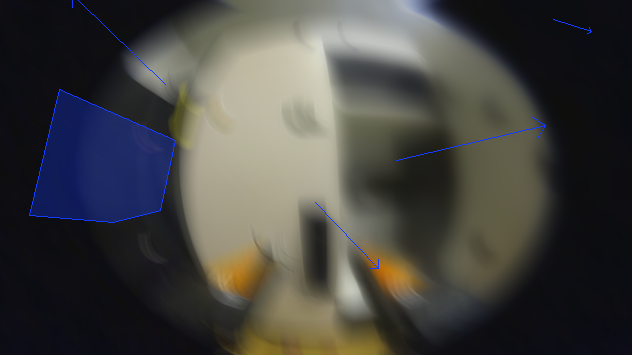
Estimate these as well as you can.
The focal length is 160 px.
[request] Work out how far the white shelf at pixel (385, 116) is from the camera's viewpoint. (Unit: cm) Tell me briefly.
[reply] Roughly 28.4 centimeters from the viewpoint.
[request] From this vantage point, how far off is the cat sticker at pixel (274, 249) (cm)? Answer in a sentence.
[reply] It's about 20.1 centimeters away.
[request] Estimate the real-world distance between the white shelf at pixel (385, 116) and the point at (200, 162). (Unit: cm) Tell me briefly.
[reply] Close to 36.2 centimeters.
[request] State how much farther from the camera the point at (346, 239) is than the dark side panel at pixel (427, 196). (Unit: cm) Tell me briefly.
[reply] Just about 18.4 centimeters.
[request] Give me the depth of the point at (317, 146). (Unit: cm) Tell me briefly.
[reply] Maybe 20.4 centimeters.
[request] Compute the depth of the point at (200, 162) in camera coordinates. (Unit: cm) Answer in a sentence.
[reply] The depth is 20.3 centimeters.
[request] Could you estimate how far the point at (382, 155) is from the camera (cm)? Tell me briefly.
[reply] Looks like 52.0 centimeters.
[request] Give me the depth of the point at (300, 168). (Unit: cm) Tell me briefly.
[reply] Close to 20.3 centimeters.
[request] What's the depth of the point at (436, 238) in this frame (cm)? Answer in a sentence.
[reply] The depth is 28.2 centimeters.
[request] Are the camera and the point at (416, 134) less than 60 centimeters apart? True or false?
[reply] True
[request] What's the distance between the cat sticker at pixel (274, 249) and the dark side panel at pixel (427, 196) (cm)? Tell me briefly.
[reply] Around 39.0 centimeters, point to point.
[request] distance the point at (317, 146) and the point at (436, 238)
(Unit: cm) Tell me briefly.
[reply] Estimated: 37.8 centimeters.
